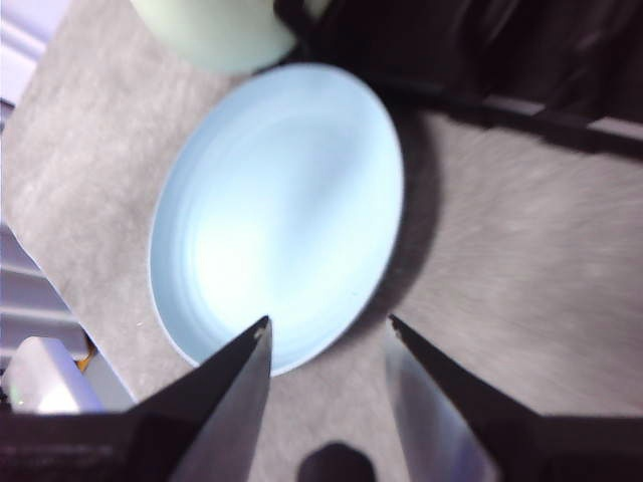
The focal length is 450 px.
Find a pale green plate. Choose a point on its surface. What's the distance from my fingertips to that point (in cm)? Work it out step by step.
Where the fingertips would meet: pixel (329, 327), depth ≈ 13.4 cm
Pale green plate: pixel (216, 29), depth ≈ 24.8 cm
Forward = object depth - fingertip depth = 24.8 - 13.4 = 11.4 cm
Right of the fingertips ≈ -6.1 cm
Down from the fingertips ≈ -14.1 cm
Straight-line distance = sqrt(forward^2 + right^2 + down^2) = sqrt(11.4^2 + (-6.1)^2 + (-14.1)^2) = 19.1 cm
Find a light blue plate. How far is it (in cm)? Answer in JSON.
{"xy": [275, 212], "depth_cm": 30.6}
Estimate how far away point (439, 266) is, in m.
0.236
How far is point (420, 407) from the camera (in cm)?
9.8
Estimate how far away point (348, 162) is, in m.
0.283
